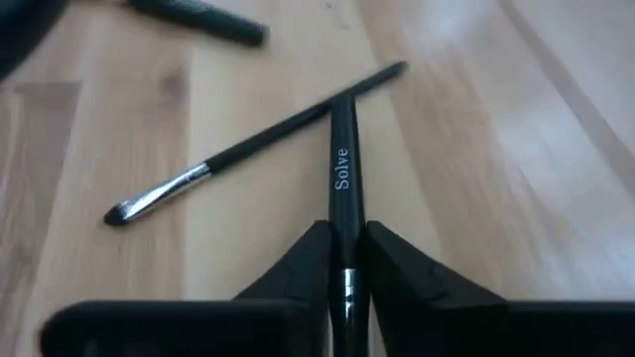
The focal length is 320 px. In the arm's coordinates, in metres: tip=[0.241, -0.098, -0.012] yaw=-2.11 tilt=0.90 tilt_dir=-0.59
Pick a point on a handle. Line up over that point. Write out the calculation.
Handle: at (342, 183)
Going straight down, the gripper lands at: (349, 237)
Error right in the picture ≈ -0.003 m
Error up in the picture ≈ 0.015 m
Picture right, in the arm's axes = (cos(yaw), sin(yaw)) = (cos(-2.11), sin(-2.11)) = (-0.513, -0.858)
Picture up, in the arm's axes = (-sin(yaw), cos(yaw)) = (0.858, -0.513)
Move = error right × picture right + error up × picture up = -0.003 × (-0.513, -0.858) + 0.015 × (0.858, -0.513) = (0.014, -0.005) m
New position = tip + move = (0.241, -0.098) + (0.014, -0.005) = (0.255, -0.103) m
Length of the move = √(0.014² + (-0.005)²) = 0.015 m
Lined up to begin with (within 0.02 m)? 0.015 < 0.02, so yes
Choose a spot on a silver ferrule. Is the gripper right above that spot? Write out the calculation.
Silver ferrule: at (177, 185)
Going straight down, the gripper lands at: (349, 237)
Error right in the picture ≈ -0.061 m
Error up in the picture ≈ 0.018 m
Picture right, in the arm's axes = (cos(yaw), sin(yaw)) = (cos(-2.11), sin(-2.11)) = (-0.513, -0.858)
Picture up, in the arm's axes = (-sin(yaw), cos(yaw)) = (0.858, -0.513)
Move = error right × picture right + error up × picture up = -0.061 × (-0.513, -0.858) + 0.018 × (0.858, -0.513) = (0.047, 0.043) m
New position = tip + move = (0.241, -0.098) + (0.047, 0.043) = (0.288, -0.055) m
Length of the move = √(0.047² + 0.043²) = 0.064 m
Lined up (within 0.02 m)? 0.064 ≥ 0.02, so no
